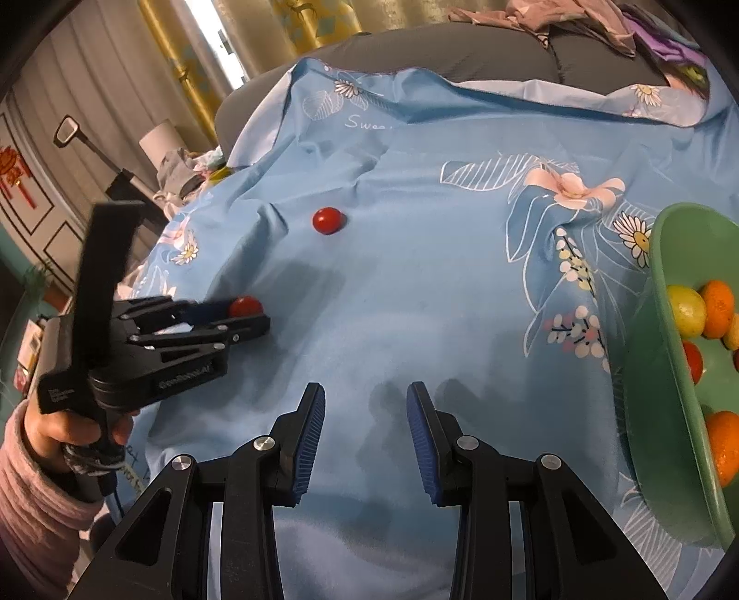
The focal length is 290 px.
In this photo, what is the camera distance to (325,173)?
297mm

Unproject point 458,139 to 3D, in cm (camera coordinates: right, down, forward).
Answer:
(12.4, -24.3, 32.0)

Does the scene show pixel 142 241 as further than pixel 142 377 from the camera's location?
Yes

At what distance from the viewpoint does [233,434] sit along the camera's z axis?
17.0 centimetres

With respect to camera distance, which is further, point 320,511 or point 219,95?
point 219,95

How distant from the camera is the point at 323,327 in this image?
204 millimetres

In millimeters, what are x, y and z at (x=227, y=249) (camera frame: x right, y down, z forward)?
(-161, -78, 293)

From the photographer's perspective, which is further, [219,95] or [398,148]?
[219,95]

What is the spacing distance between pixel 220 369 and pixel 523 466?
0.153m

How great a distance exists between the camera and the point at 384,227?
248mm

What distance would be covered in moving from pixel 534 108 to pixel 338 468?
55.9 cm

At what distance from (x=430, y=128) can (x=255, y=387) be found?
43.5 centimetres

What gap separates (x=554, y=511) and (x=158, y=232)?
1574 millimetres

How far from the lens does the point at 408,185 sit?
9.60 inches

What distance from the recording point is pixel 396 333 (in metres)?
0.182

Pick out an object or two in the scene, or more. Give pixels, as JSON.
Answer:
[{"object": "green bowl", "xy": [656, 393]}]

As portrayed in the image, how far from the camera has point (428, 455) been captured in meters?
0.077

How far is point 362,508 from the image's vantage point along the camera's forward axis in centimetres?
11.7
